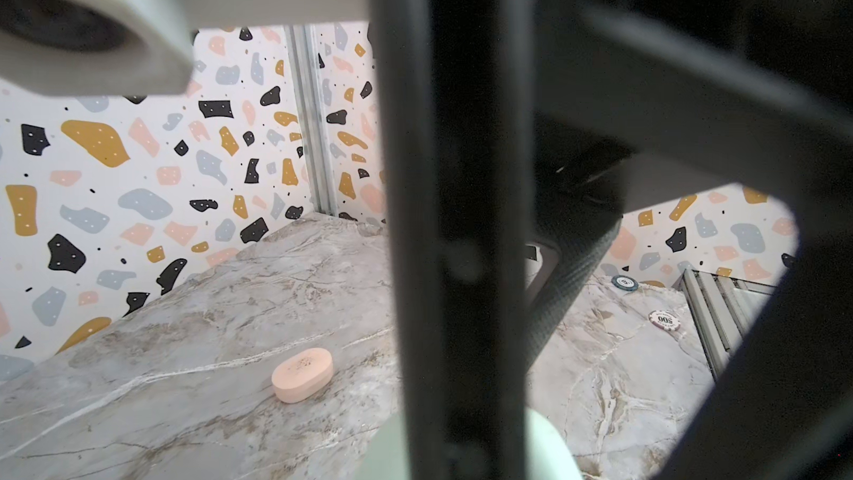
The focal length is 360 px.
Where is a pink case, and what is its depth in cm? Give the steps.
Pixel: (302, 375)
Endpoints: (293, 355), (313, 394)
Apparent size = √((313 − 293)² + (394 − 355)²) = 44 px
Physical size ≈ 4.3 cm
Depth = focal length × physical size ÷ apparent size = 360 × 4.3 ÷ 44 = 35.2 cm
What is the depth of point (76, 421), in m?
0.327
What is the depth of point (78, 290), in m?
0.421
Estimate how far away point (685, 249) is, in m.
0.622
